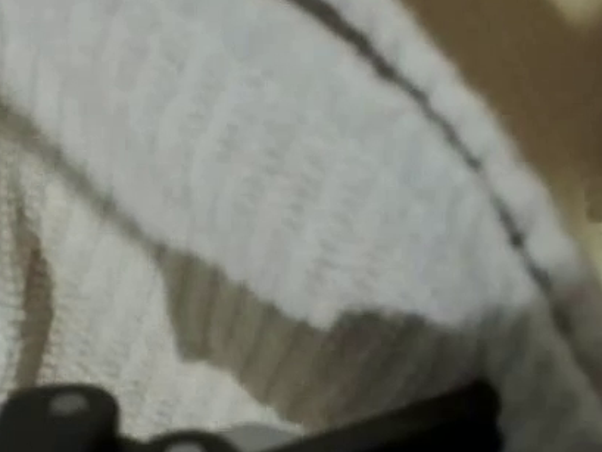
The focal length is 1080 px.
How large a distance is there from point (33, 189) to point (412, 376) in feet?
0.239

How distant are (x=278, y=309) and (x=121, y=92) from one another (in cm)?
4.3

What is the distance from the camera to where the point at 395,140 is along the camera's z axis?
0.518 feet

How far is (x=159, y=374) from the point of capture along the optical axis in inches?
7.16

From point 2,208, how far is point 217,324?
0.138 feet

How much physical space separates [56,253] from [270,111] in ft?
0.157

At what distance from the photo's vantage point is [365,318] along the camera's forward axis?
162 mm

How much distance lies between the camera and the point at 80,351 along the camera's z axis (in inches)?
7.36

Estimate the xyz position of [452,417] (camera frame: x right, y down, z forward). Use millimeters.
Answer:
(18, 23, 126)

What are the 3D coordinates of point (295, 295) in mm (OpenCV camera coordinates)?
(-1, 11, 167)

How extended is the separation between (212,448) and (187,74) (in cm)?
7.1

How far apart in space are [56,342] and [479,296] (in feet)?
0.257

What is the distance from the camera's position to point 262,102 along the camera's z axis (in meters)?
0.165

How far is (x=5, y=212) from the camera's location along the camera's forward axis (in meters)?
0.183

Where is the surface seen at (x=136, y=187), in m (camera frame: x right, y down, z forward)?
(-0.027, -0.006, 0.177)

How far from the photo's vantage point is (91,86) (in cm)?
17.5

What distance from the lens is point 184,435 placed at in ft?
0.369

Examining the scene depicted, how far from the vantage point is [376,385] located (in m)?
0.164
